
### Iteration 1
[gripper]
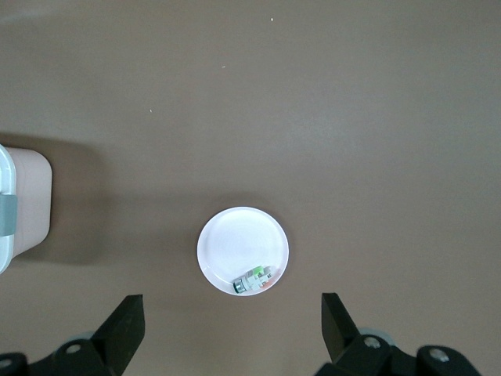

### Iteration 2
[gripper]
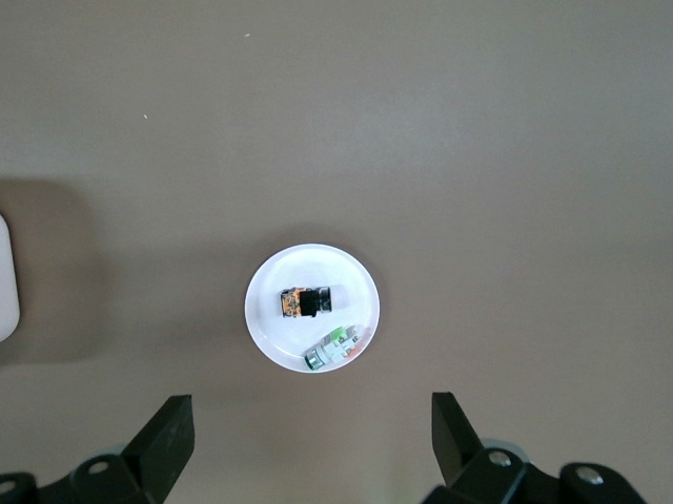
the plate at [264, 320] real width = 18.5 cm
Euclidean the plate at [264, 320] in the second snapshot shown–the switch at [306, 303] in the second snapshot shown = 7.6 cm
